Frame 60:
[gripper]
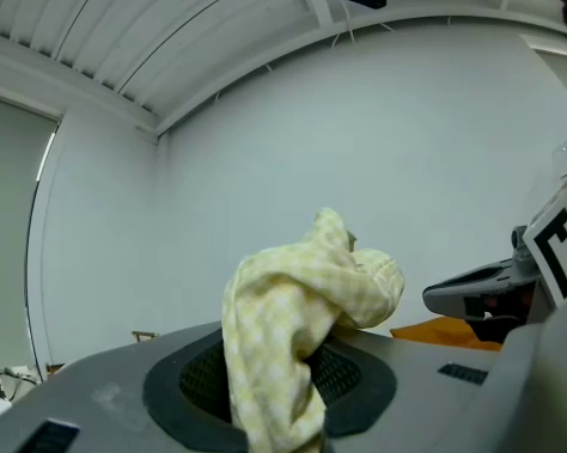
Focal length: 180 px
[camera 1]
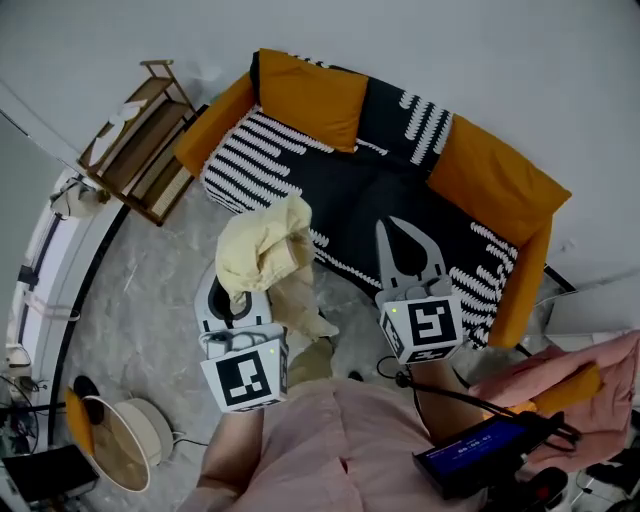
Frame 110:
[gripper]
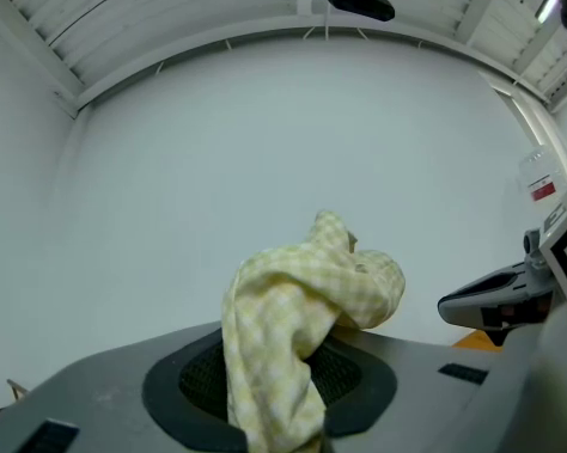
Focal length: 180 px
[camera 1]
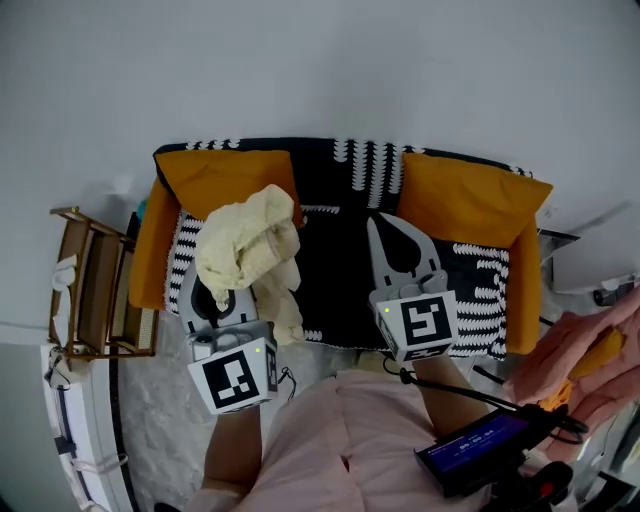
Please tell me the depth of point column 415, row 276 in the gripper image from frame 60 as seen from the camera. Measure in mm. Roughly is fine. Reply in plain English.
It's 777 mm away.
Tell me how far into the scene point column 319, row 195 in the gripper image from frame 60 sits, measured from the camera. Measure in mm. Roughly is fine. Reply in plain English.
It's roughly 996 mm from the lens.
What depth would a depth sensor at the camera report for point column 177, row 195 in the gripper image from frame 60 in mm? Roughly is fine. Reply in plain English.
I'd say 1359 mm.
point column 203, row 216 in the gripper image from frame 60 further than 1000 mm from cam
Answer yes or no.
yes
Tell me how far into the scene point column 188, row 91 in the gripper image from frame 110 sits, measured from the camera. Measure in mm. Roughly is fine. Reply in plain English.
It's about 828 mm away.
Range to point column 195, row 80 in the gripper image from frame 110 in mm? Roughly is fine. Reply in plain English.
Around 861 mm.
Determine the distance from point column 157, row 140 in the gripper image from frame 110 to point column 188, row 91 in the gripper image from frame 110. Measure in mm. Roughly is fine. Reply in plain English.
395 mm
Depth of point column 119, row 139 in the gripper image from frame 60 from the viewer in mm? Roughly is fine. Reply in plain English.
1099 mm from the camera.
